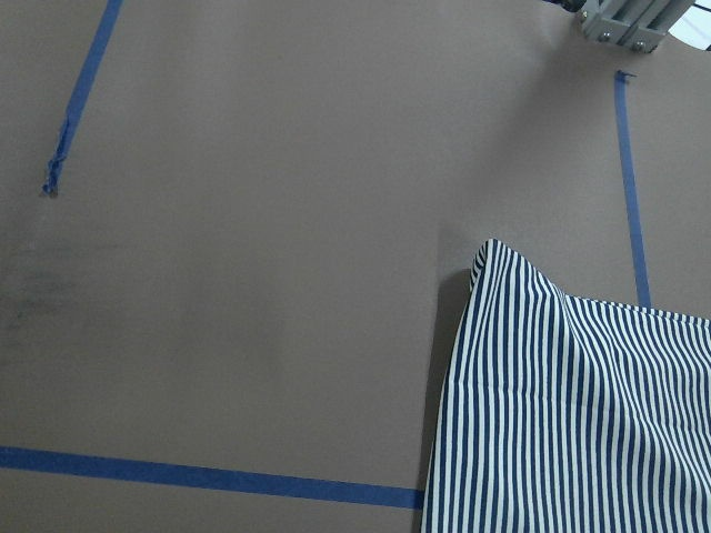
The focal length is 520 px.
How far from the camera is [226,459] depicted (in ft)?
0.90

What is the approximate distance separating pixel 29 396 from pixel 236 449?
111 millimetres

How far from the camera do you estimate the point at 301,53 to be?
38.2cm

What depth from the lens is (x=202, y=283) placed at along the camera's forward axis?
0.31 metres

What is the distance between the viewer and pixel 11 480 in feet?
0.83

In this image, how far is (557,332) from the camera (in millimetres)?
327

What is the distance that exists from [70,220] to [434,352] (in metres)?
0.23

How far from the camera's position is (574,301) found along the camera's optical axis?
0.35 meters

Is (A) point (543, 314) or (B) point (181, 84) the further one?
(B) point (181, 84)

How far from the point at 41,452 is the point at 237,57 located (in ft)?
0.91

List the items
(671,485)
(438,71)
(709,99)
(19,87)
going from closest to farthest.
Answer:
(671,485)
(19,87)
(438,71)
(709,99)

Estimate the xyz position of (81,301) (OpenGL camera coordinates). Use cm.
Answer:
(-15.4, -1.8, -29.1)

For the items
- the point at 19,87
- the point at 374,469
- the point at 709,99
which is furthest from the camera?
the point at 709,99

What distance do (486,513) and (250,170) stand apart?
251 millimetres

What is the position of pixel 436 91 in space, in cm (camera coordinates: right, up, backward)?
(6.1, 13.5, -39.2)

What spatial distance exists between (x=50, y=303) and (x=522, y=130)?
33.9cm

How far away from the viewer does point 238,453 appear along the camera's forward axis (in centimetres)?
27.7

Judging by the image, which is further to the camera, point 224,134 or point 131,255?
point 224,134

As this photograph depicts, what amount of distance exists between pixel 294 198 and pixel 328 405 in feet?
0.44

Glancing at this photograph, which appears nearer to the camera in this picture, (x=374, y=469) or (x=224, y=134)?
(x=374, y=469)

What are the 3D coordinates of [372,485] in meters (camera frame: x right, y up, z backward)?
(0.009, -0.119, -0.283)

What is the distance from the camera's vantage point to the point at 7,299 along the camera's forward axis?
284mm

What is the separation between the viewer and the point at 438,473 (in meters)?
0.29
